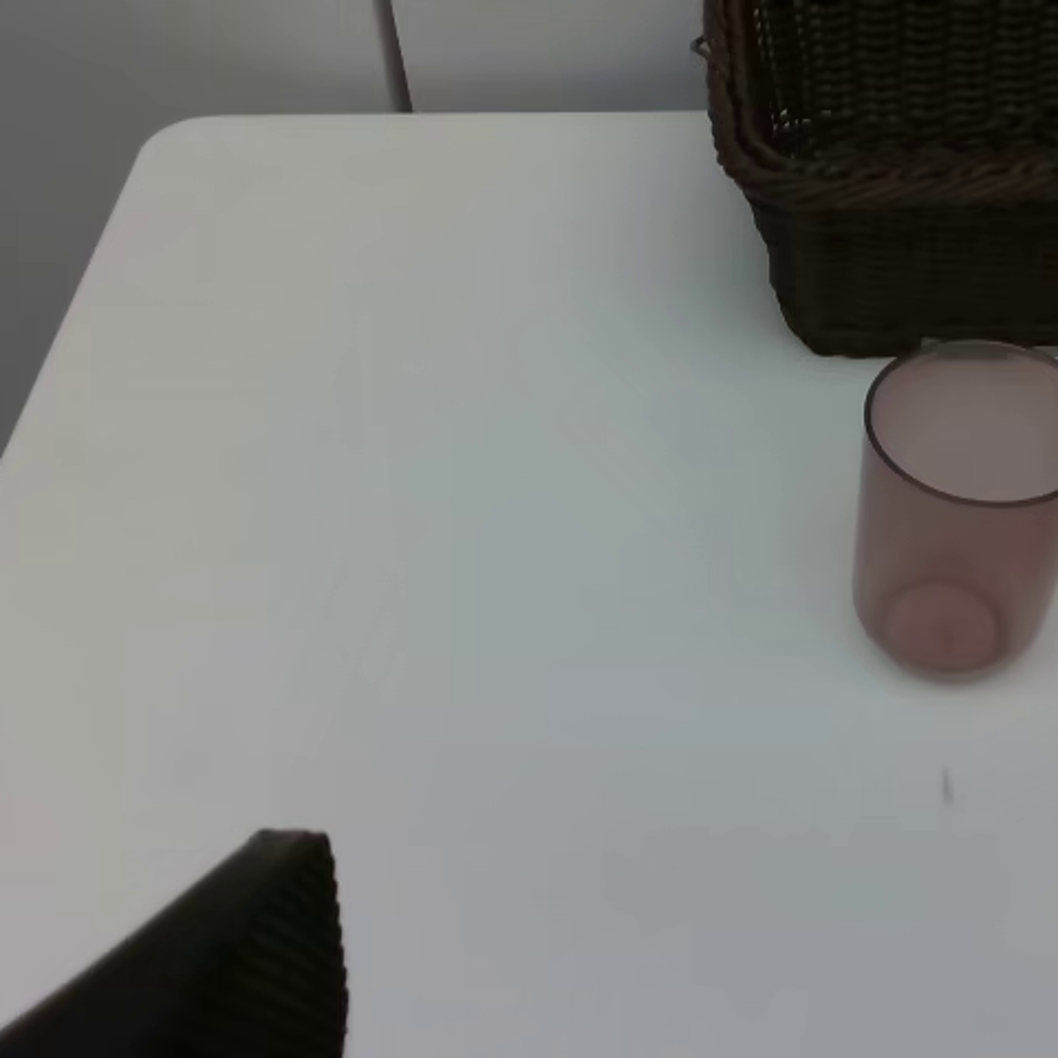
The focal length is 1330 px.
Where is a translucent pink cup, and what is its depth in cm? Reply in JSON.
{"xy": [986, 430], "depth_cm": 40.6}
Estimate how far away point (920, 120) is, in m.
0.619
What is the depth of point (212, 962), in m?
0.095
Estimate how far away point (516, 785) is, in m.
0.414
